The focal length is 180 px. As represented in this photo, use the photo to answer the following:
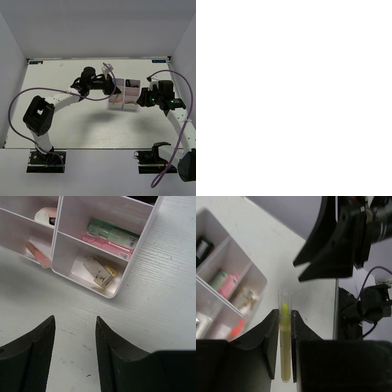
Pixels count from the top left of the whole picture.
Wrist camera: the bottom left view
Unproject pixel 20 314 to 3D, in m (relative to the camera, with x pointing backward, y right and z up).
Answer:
(-0.323, -0.149, -0.039)

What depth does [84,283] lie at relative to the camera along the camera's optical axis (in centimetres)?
25.1

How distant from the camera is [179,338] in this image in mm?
271

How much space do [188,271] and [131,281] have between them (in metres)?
0.081

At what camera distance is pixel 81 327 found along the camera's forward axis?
0.300m

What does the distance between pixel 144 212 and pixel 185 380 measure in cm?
18.0

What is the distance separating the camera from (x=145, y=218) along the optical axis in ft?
0.635

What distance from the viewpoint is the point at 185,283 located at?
26.7 centimetres

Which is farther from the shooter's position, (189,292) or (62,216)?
(189,292)

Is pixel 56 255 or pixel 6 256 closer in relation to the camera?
pixel 56 255

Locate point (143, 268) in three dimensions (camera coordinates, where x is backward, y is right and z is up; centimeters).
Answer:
(-27.8, 6.9, 4.0)

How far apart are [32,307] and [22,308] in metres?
0.022

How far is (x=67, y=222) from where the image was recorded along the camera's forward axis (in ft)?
0.715

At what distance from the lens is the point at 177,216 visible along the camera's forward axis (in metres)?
0.266

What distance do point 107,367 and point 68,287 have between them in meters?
0.237

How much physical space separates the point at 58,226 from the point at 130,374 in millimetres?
194

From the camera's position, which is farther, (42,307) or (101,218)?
(42,307)

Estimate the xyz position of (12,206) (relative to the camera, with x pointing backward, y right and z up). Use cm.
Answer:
(-24.7, -12.5, 12.7)

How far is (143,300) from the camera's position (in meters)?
0.279

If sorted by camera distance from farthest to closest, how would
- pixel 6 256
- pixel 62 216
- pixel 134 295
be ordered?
pixel 6 256 → pixel 134 295 → pixel 62 216

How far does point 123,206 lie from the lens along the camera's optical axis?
188 mm

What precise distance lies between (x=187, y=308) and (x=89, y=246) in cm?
17.2

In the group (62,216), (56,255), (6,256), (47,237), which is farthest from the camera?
(6,256)
